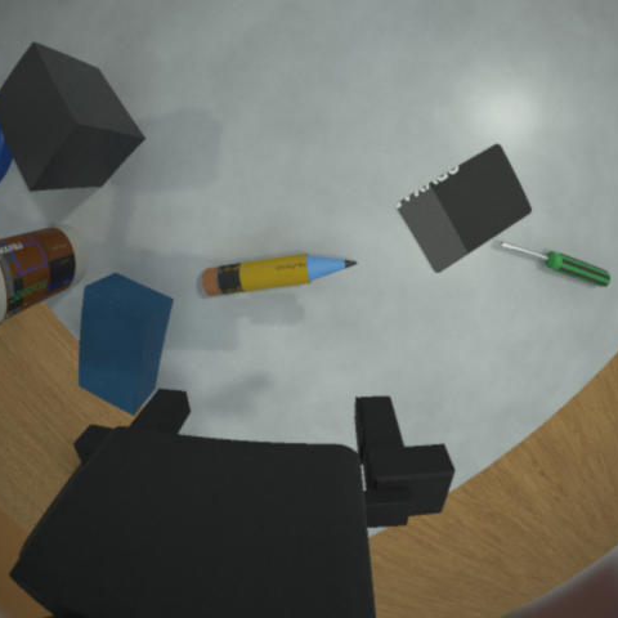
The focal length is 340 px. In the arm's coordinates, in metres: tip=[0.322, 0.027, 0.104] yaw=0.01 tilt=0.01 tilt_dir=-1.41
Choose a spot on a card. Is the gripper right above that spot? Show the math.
Card: pixel (465, 207)
Spot straight below the gripper: (292, 320)
Gap right in the image ≈ 0.113 m
Gap up in the image ≈ 0.078 m
Image right, in the arm's axes = (cos(yaw), sin(yaw)) = (cos(0.01), sin(0.01)) = (1.000, 0.010)
Image up, in the arm's axes = (-sin(yaw), cos(yaw)) = (-0.010, 1.000)
Move = gap right × image right + gap up × image up = 0.113 × (1.000, 0.010) + 0.078 × (-0.010, 1.000) = (0.112, 0.079) m
Goal = tip + move = (0.322, 0.027) + (0.112, 0.079) = (0.434, 0.106) m
Length of the move = √(0.112² + 0.079²) = 0.137 m
Lined up (within 0.02 m)? 0.137 ≥ 0.02, so no
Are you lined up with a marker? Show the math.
Marker: pixel (269, 273)
Spot straight below the gripper: (292, 320)
Gap right in the image ≈ -0.011 m
Gap up in the image ≈ 0.037 m
Image right, in the arm's axes = (cos(yaw), sin(yaw)) = (cos(0.01), sin(0.01)) = (1.000, 0.010)
Image up, in the arm's axes = (-sin(yaw), cos(yaw)) = (-0.010, 1.000)
Move = gap right × image right + gap up × image up = -0.011 × (1.000, 0.010) + 0.037 × (-0.010, 1.000) = (-0.011, 0.037) m
Goal = tip + move = (0.322, 0.027) + (-0.011, 0.037) = (0.311, 0.064) m
Length of the move = √((-0.011)² + 0.037²) = 0.039 m
Lined up (within 0.02 m)? 0.039 ≥ 0.02, so no
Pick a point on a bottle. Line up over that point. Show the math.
Bottle: pixel (3, 280)
Spot straight below the gripper: (292, 320)
Gap right in the image ≈ -0.161 m
Gap up in the image ≈ 0.056 m
Image right, in the arm's axes = (cos(yaw), sin(yaw)) = (cos(0.01), sin(0.01)) = (1.000, 0.010)
Image up, in the arm's axes = (-sin(yaw), cos(yaw)) = (-0.010, 1.000)
Move = gap right × image right + gap up × image up = -0.161 × (1.000, 0.010) + 0.056 × (-0.010, 1.000) = (-0.162, 0.054) m
Goal = tip + move = (0.322, 0.027) + (-0.162, 0.054) = (0.160, 0.081) m
Length of the move = √((-0.162)² + 0.054²) = 0.171 m
Already lined up (within 0.02 m)? 0.171 ≥ 0.02, so no
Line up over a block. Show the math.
Block: pixel (121, 340)
Spot straight below the gripper: (292, 320)
Gap right in the image ≈ -0.109 m
Gap up in the image ≈ 0.001 m
Image right, in the arm's axes = (cos(yaw), sin(yaw)) = (cos(0.01), sin(0.01)) = (1.000, 0.010)
Image up, in the arm's axes = (-sin(yaw), cos(yaw)) = (-0.010, 1.000)
Move = gap right × image right + gap up × image up = -0.109 × (1.000, 0.010) + 0.001 × (-0.010, 1.000) = (-0.109, 0.000) m
Goal = tip + move = (0.322, 0.027) + (-0.109, 0.000) = (0.213, 0.027) m
Length of the move = √((-0.109)² + 0.000²) = 0.109 m
Already lined up (within 0.02 m)? 0.109 ≥ 0.02, so no
